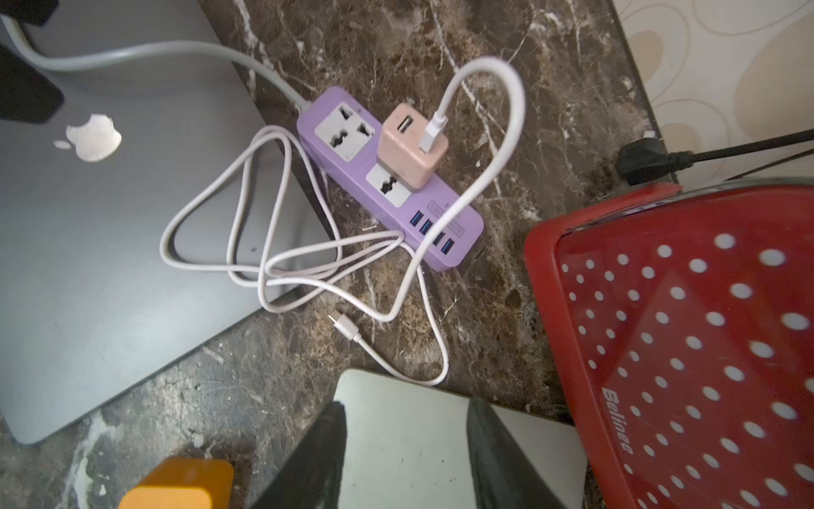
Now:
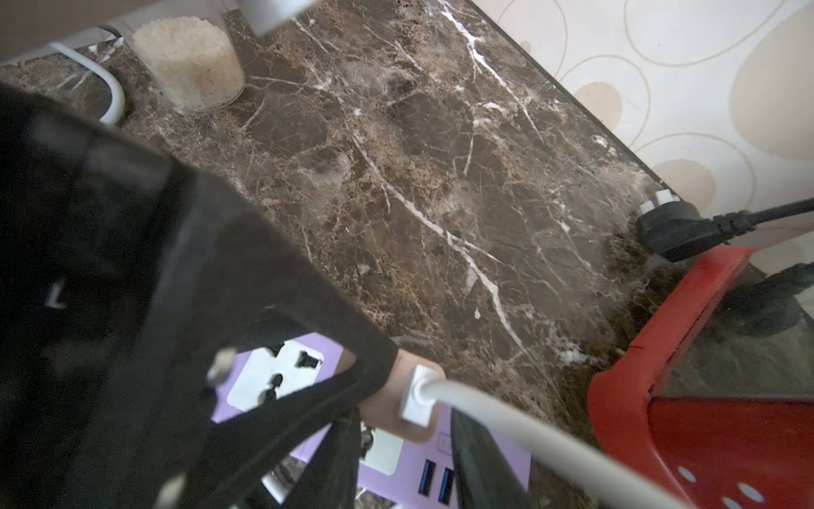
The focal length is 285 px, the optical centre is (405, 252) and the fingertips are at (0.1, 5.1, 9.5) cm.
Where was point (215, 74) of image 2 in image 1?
out of view
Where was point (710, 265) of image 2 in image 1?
[651, 188]
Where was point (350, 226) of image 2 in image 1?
[408, 68]
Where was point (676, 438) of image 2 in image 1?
[570, 250]
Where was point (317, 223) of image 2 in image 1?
[385, 55]
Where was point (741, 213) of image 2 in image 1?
[686, 152]
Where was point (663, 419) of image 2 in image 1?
[568, 242]
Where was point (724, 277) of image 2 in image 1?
[654, 194]
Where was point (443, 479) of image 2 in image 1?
[425, 223]
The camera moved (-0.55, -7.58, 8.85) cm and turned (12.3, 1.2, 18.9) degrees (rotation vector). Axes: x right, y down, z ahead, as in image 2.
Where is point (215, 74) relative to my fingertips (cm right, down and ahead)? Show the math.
Match in image 1: out of view, so can't triangulate
Estimated depth ~ 21.7 cm
Right of the camera ~ -14.5 cm
Down from the camera ~ -12.6 cm
Offset = (right, down, depth) - fingertips = (-14.5, -12.6, 21.7) - (0.1, 5.1, 9.5) = (-14.6, -17.7, 12.2) cm
Is that point where the fingertips would close? no
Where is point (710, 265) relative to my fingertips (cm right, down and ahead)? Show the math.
Match in image 1: (651, 188)
Lens distortion: small
Without the rotation = (651, 188) rotated by (-12.3, -1.2, -18.9) degrees = (607, 180)
Disparity in x = 607 - 710 = -103 px
Pixels from centre = 607 - 405 = 202 px
Depth = (focal length * move right - pixels from centre * move ahead) / disparity = (285 * (-0.55) - 202 * 8.85) / (-103) = (-156.75 - 1787.7) / (-103) = -1944.45 / (-103) = 18.9 cm
Right of the camera = (x - centre x) * depth / focal length = (710 - 405) * 18.9 / 285 = 20.2 cm
Down from the camera = (y - centre y) * depth / focal length = (265 - 252) * 18.9 / 285 = 0.9 cm
Offset = (right, down, depth) - fingertips = (20.2, 0.9, 18.9) - (0.1, 5.1, 9.5) = (20.1, -4.2, 9.4) cm
Is that point where the fingertips would close? no
